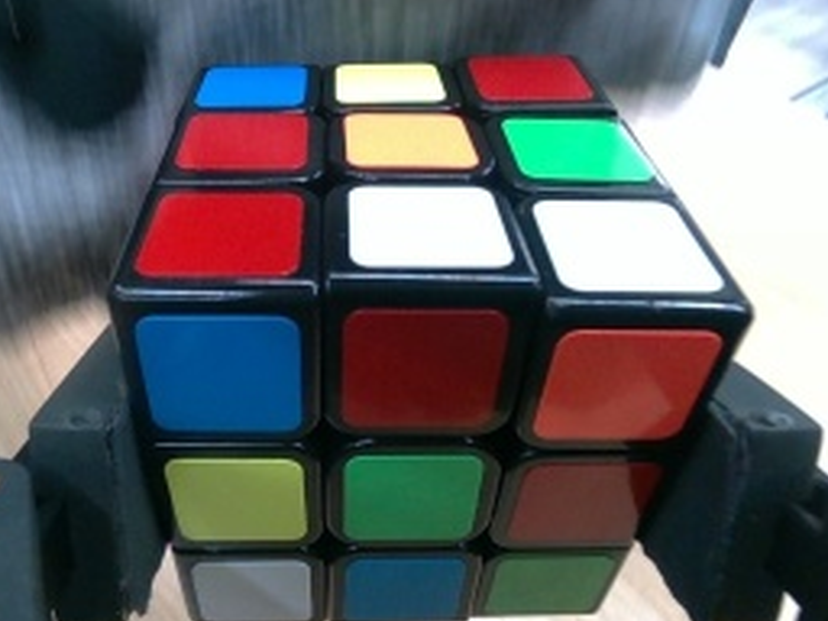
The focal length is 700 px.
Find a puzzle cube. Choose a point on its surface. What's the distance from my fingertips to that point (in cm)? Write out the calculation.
Where the fingertips would meet: pixel (386, 361), depth ≈ 11.2 cm
Puzzle cube: pixel (425, 357), depth ≈ 6.7 cm
Forward = object depth - fingertip depth = 6.7 - 11.2 = -4.5 cm
Right of the fingertips ≈ 0.0 cm
Down from the fingertips ≈ -0.4 cm
Distance = √(forward² + right² + down²) = √((-4.5)² + 0.0² + (-0.4)²) = 4.5 cm
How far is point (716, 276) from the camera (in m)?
0.066
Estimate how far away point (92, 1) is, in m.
0.097
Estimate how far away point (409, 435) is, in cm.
7.4
